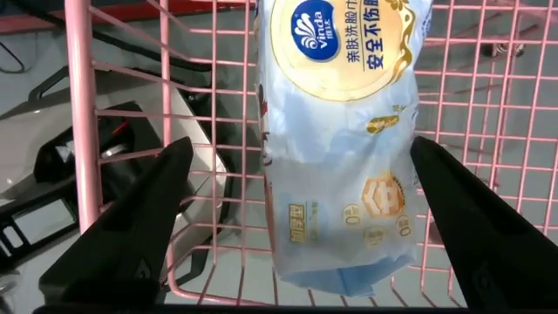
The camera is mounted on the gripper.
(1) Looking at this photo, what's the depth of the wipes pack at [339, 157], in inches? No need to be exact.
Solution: Looks like 5 in.
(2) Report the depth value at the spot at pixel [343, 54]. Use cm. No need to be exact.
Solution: Its depth is about 13 cm.
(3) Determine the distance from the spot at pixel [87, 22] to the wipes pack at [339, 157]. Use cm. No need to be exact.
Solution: Somewhere around 12 cm.
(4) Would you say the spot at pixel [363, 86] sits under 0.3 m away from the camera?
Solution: Yes.
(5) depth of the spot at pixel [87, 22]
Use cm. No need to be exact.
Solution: The camera is 12 cm from the spot at pixel [87, 22].
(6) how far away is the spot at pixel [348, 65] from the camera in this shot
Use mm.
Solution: 132 mm, roughly.
